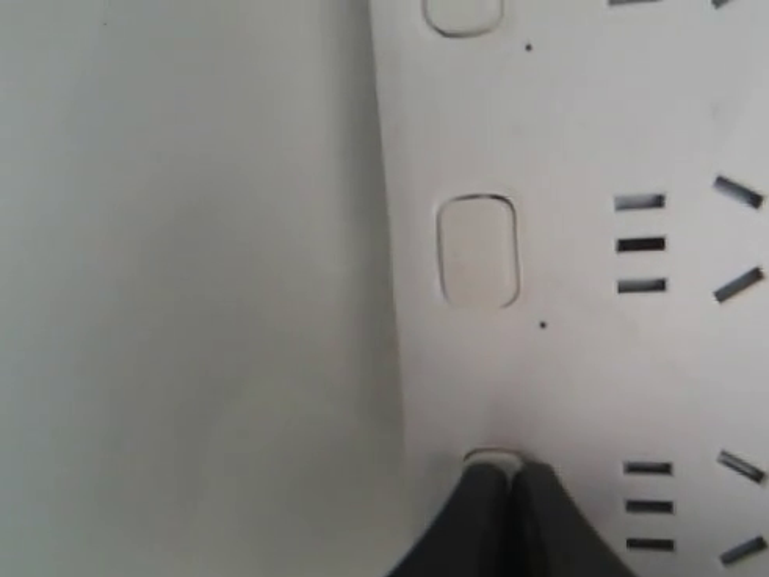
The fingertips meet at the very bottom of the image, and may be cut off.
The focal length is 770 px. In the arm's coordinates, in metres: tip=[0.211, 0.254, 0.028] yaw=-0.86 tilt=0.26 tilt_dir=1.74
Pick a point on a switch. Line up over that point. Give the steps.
Switch: pixel (476, 226)
Where the gripper would land: (543, 460)
Offset right in the picture ≈ -0.008 m
Offset up in the picture ≈ 0.049 m
Picture right, in the arm's axes = (cos(yaw), sin(yaw)) = (cos(-0.86), sin(-0.86)) = (0.652, -0.758)
Picture up, in the arm's axes = (-sin(yaw), cos(yaw)) = (0.758, 0.652)
Move = offset right * picture right + offset up * picture up = -0.008 * (0.652, -0.758) + 0.049 * (0.758, 0.652) = (0.032, 0.038) m
New position = tip + move = (0.211, 0.254) + (0.032, 0.038) = (0.243, 0.292) m
Length of the move = sqrt(0.032^2 + 0.038^2) = 0.050 m
Already lined up (within 0.02 m)? 0.050 >= 0.02, so no
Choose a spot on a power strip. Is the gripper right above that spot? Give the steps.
Power strip: pixel (616, 171)
Where the gripper would land: (543, 460)
Offset right in the picture ≈ 0.013 m
Offset up in the picture ≈ 0.058 m
Picture right, in the arm's axes = (cos(yaw), sin(yaw)) = (cos(-0.86), sin(-0.86)) = (0.652, -0.758)
Picture up, in the arm's axes = (-sin(yaw), cos(yaw)) = (0.758, 0.652)
Move = offset right * picture right + offset up * picture up = 0.013 * (0.652, -0.758) + 0.058 * (0.758, 0.652) = (0.052, 0.028) m
New position = tip + move = (0.211, 0.254) + (0.052, 0.028) = (0.263, 0.282) m
Length of the move = sqrt(0.052^2 + 0.028^2) = 0.059 m
Lined up (within 0.02 m)? 0.059 >= 0.02, so no
